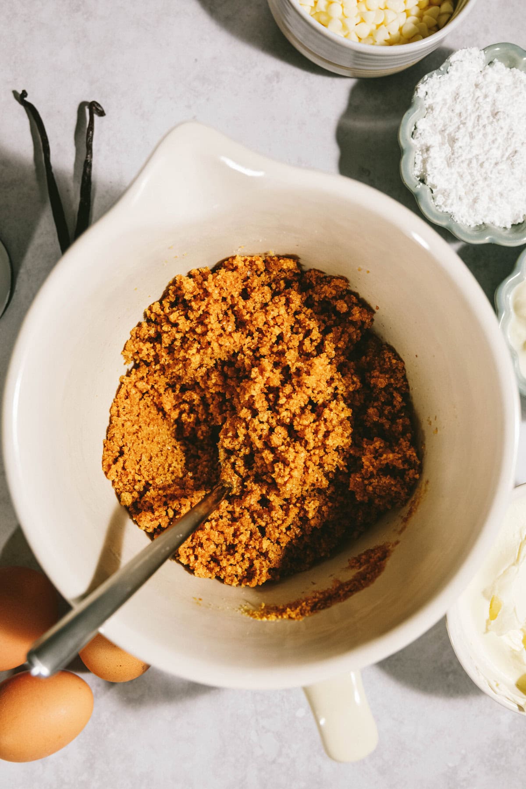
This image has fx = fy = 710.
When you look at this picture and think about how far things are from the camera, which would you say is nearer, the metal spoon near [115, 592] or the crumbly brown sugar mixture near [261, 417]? The metal spoon
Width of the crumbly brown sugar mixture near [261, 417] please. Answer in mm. Around 178mm
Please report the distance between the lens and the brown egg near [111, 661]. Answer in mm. Around 456mm
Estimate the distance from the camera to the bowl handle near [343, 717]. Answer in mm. Around 345mm
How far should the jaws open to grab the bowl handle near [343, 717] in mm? Around 27mm
